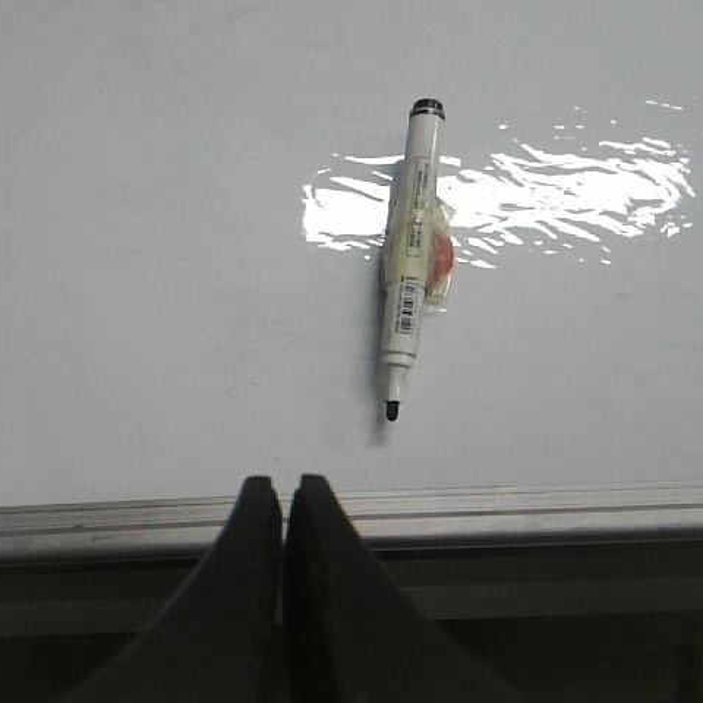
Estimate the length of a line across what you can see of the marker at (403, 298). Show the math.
Real size ≈ 13.4 cm
Edges: (392, 419), (423, 100)
Size in the image = sqrt((423 - 392)^2 + (419 - 100)^2) = 321 px
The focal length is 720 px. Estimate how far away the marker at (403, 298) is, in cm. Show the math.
Distance from the camera = focal length * real size / size in the image = 720 * 13.4 / 321 = 30.1 cm
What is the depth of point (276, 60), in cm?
34.5
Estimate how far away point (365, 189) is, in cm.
32.6
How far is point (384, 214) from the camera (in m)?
0.323
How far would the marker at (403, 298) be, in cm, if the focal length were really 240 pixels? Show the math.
Distance from the camera = focal length * real size / size in the image = 240 * 13.4 / 321 = 10.0 cm
